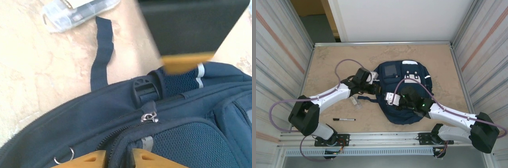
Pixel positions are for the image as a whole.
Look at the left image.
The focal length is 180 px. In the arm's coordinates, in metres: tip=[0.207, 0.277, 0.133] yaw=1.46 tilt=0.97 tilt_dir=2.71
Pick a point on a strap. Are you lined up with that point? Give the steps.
Strap: at (102, 52)
Spot straight below the gripper: (119, 157)
Offset right in the image ≈ 0.023 m, after correcting for the viewing angle (in raw pixels, the point is left of the landing spot)
Offset up in the image ≈ 0.152 m
Image right, in the arm's axes = (cos(yaw), sin(yaw)) = (cos(1.46), sin(1.46)) = (0.111, 0.994)
Image up, in the arm's axes = (-sin(yaw), cos(yaw)) = (-0.994, 0.111)
Move = offset right × image right + offset up × image up = 0.023 × (0.111, 0.994) + 0.152 × (-0.994, 0.111) = (-0.149, 0.040) m
Goal = tip + move = (0.207, 0.277) + (-0.149, 0.040) = (0.058, 0.317) m
Length of the move = √((-0.149)² + 0.040²) = 0.154 m
Lined up (within 0.02 m)? 0.154 ≥ 0.02, so no
